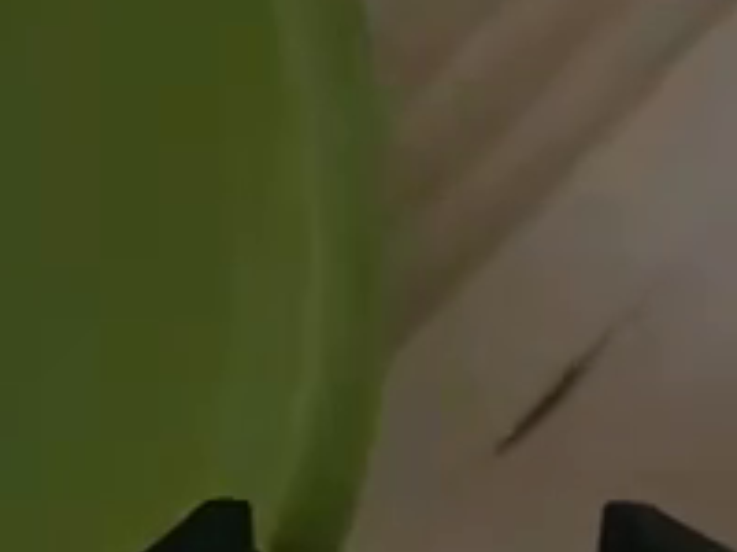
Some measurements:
**How much distance separates the camera from the spot at pixel (720, 98)? Use inches. Digits only.**
7.4

**distance the spot at pixel (690, 268) and the spot at pixel (594, 183)
Use inches. Digits only.**
0.8

**What's the z-distance of the spot at pixel (690, 268) from the camera? Use inches. Digits only.**
7.3

**Is the spot at pixel (594, 183) in excess of 5 in from the lens? True or false?**
true

**Give me the direct distance from the spot at pixel (416, 439) to the spot at pixel (527, 235). Use inches. Digits only.**
1.5

**Quick one: depth of the spot at pixel (416, 439)? Use inches. Digits only.**
7.5

**Compute the depth of the spot at pixel (527, 235) in camera coordinates. Use inches. Digits only.**
7.5

